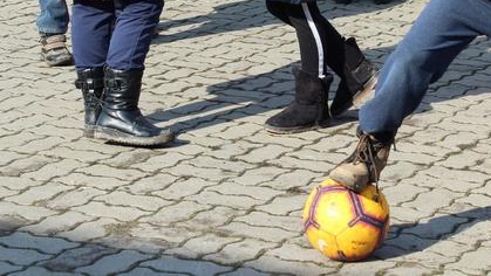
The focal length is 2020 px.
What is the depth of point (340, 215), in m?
7.083
